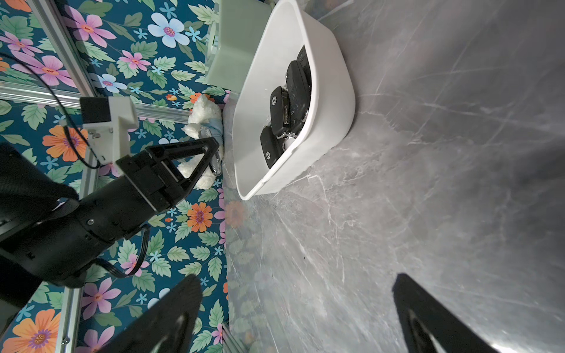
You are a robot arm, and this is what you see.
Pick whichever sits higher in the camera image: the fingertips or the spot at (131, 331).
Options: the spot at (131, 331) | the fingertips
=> the fingertips
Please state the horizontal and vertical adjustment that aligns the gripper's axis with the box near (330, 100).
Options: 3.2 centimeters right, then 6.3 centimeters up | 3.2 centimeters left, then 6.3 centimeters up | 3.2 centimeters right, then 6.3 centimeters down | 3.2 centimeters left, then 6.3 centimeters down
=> 3.2 centimeters right, then 6.3 centimeters up
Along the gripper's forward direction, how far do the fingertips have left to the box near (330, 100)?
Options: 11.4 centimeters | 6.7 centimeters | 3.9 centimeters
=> 11.4 centimeters
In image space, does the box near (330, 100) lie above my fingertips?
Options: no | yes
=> yes
